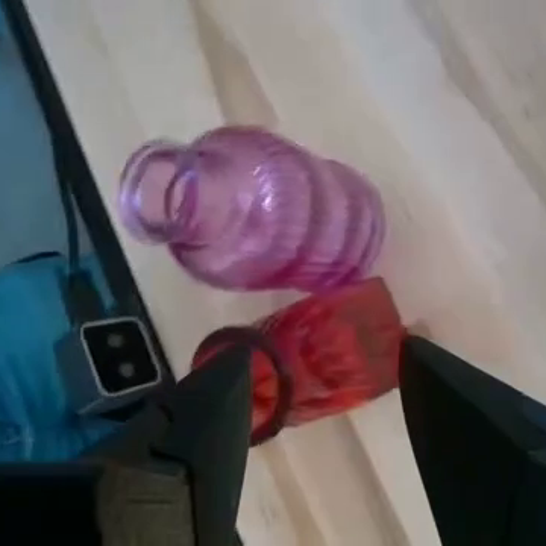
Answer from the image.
Would you mind estimating how wide the ribbed pink vase seen at (x=263, y=213) is?

56 mm

the depth at the ribbed pink vase seen at (x=263, y=213)?

162 mm

